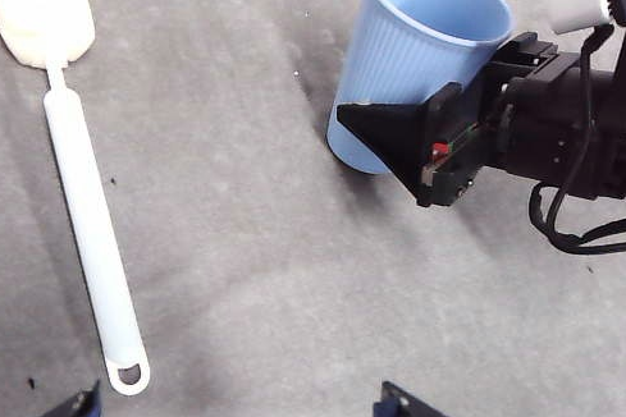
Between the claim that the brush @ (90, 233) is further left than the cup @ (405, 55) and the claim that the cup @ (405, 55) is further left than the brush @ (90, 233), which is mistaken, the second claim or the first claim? The second claim.
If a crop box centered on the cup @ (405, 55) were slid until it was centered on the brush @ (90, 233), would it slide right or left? Left.
